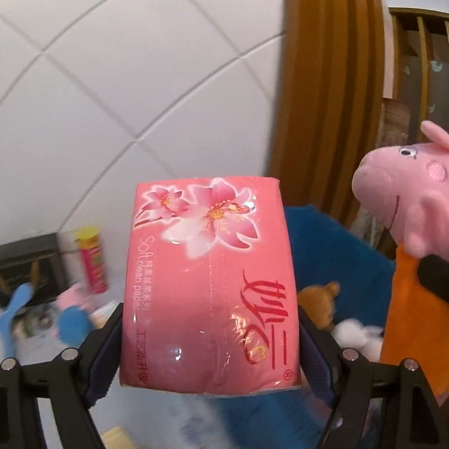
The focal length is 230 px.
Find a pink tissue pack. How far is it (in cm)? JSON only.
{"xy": [209, 284], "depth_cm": 9.8}
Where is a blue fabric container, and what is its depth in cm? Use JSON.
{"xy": [334, 250], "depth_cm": 54.5}
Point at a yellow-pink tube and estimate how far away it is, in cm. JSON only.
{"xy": [91, 261], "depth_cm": 60.6}
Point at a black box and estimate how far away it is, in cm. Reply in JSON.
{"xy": [22, 265], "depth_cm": 49.8}
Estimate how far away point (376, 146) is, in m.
0.80
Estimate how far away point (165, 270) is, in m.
0.10
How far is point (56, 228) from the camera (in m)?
0.63
